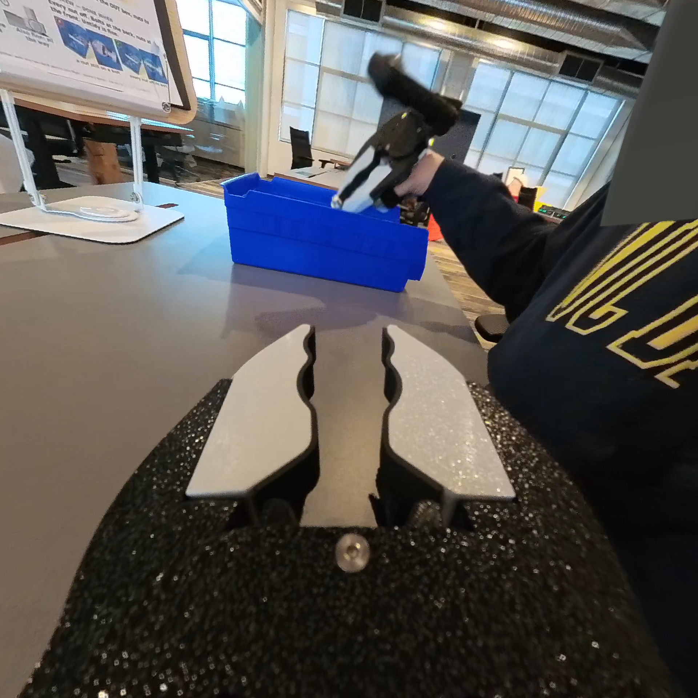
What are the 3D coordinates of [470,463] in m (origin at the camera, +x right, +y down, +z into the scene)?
(0.029, 0.027, 0.069)

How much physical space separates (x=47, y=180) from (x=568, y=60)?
265.63 inches

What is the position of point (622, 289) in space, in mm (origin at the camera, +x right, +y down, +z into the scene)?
(194, -42, 207)

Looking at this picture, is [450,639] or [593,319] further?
[593,319]

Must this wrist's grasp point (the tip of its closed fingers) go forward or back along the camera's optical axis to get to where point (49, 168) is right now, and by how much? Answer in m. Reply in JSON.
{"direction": "forward", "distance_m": 1.749}

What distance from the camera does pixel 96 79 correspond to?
0.386 metres

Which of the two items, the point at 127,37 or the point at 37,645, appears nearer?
the point at 37,645

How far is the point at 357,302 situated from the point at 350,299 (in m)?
0.013

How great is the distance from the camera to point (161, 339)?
0.258 metres

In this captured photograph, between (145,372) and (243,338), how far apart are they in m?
0.086

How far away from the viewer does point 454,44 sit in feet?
15.128

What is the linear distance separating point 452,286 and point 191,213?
272.4cm

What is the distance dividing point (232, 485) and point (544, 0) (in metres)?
5.822

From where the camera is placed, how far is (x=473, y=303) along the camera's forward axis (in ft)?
8.502

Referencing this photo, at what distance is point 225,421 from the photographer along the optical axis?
7.9cm

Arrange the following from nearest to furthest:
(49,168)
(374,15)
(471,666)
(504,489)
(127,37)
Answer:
(471,666) → (504,489) → (127,37) → (49,168) → (374,15)

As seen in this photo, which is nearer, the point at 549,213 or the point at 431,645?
the point at 431,645

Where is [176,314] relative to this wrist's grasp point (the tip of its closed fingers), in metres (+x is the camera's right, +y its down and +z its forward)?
(-0.174, -0.026, 0.150)

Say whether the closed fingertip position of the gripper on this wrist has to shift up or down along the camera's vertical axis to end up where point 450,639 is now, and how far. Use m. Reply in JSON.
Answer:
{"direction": "down", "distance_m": 0.050}

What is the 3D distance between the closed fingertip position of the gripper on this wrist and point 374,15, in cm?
661.8

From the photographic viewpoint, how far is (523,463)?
0.226 feet

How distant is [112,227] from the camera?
0.439 meters

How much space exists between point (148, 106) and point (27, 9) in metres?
0.124

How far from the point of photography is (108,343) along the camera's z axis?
24.0 centimetres

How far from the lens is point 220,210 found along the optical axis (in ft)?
2.235

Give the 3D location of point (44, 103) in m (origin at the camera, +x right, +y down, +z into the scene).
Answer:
(-1.636, -1.321, 1.573)

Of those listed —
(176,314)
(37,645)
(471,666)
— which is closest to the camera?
(471,666)
